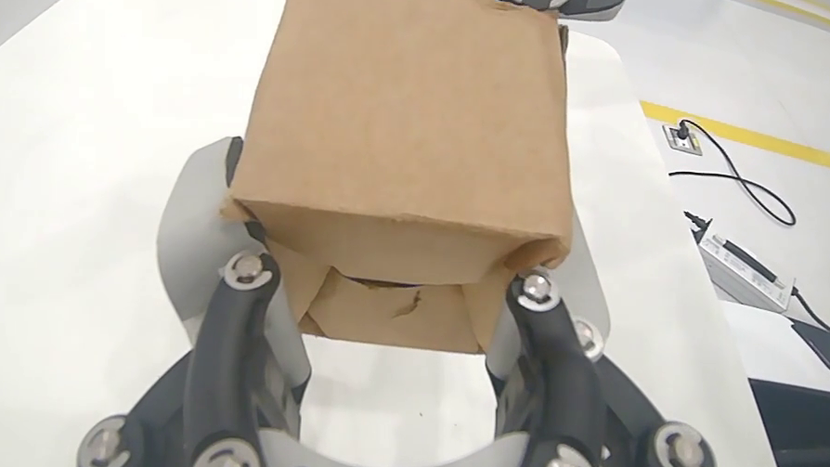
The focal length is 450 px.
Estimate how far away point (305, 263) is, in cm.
11.2
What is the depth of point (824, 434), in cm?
55.6
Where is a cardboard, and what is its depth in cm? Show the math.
Pixel: (402, 171)
Edges: (244, 147), (568, 178)
Span in the image = sqrt((568 - 244)^2 + (178 - 147)^2) = 325 px
Real span ≈ 7.0 cm
Depth = focal length * real span / span in the image = 450 * 7.0 / 325 = 9.7 cm
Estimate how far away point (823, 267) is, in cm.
127.3
